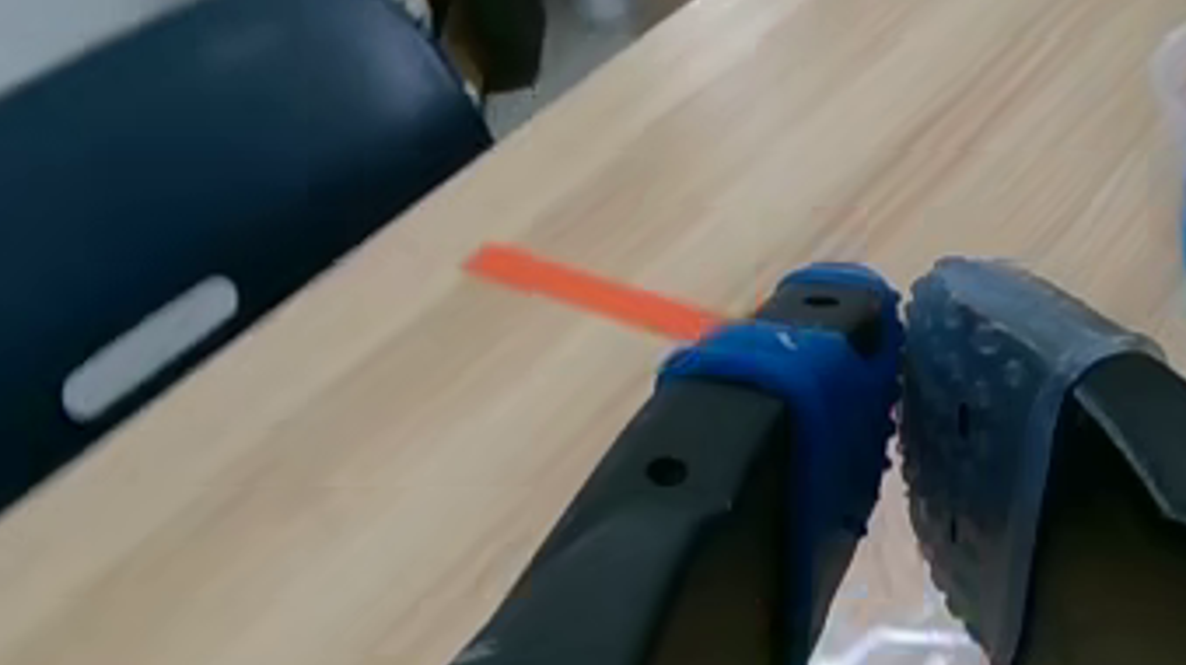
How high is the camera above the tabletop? roughly 32.1 cm
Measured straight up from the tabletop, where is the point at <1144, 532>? roughly 25.4 cm
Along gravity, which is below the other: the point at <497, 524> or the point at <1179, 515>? the point at <497, 524>
